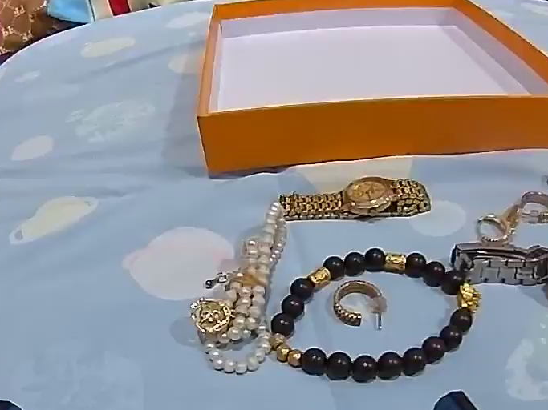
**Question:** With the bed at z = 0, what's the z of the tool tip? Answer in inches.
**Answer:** 0.7 inches

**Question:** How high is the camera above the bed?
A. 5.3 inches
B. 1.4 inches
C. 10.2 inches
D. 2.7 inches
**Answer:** A

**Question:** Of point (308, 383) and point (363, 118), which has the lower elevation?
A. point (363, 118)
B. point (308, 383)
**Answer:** B

